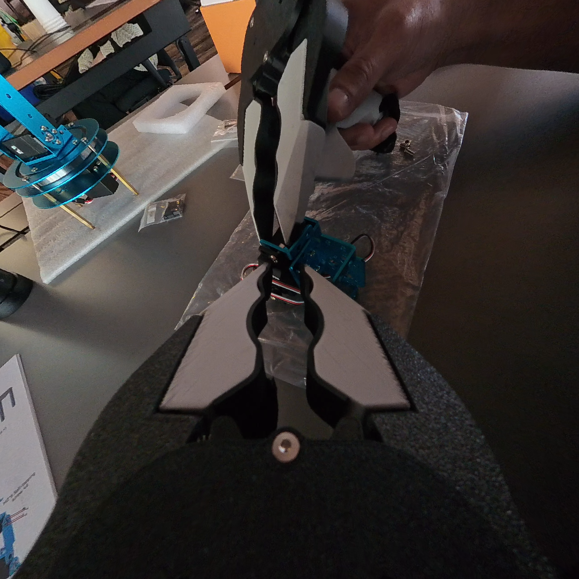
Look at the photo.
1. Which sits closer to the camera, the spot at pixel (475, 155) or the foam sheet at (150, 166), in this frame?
The nearer to the camera, of the spot at pixel (475, 155) and the foam sheet at (150, 166), is the spot at pixel (475, 155).
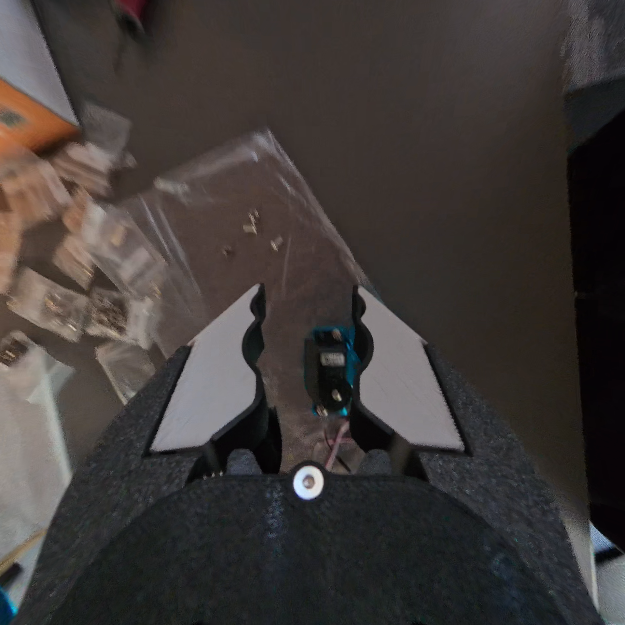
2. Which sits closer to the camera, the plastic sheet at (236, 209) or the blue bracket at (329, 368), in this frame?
The nearer to the camera, of the plastic sheet at (236, 209) and the blue bracket at (329, 368), is the blue bracket.
